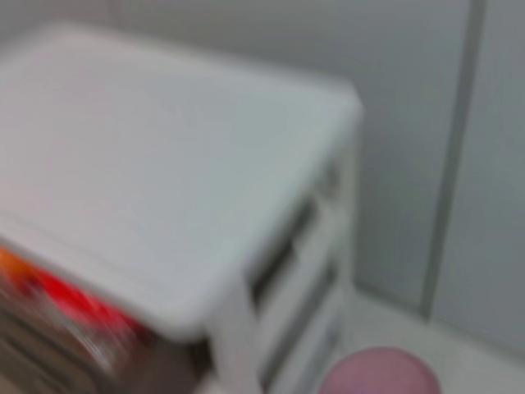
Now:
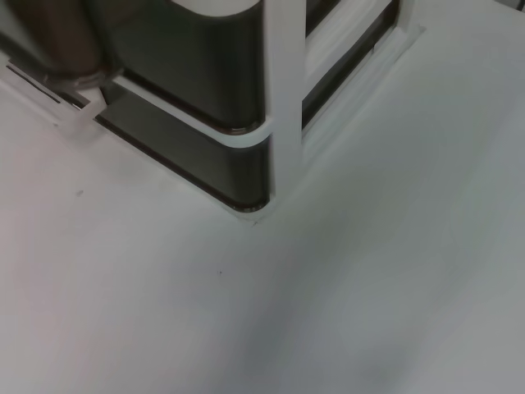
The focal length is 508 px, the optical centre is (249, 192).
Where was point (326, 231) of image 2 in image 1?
out of view
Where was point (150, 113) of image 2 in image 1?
out of view
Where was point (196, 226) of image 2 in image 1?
out of view
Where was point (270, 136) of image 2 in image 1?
out of view
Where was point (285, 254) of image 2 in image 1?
out of view
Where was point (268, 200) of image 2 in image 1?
out of view
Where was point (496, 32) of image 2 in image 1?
[388, 303]
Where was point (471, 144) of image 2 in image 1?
out of view
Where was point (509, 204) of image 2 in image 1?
out of view
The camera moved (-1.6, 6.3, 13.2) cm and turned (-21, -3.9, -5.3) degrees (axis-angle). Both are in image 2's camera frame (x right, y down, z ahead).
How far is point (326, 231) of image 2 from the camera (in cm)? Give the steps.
In image 1: out of view, so can't triangulate
Depth ≈ 35.4 cm
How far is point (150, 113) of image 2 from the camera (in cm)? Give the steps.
In image 1: out of view, so can't triangulate
Depth ≈ 32.0 cm
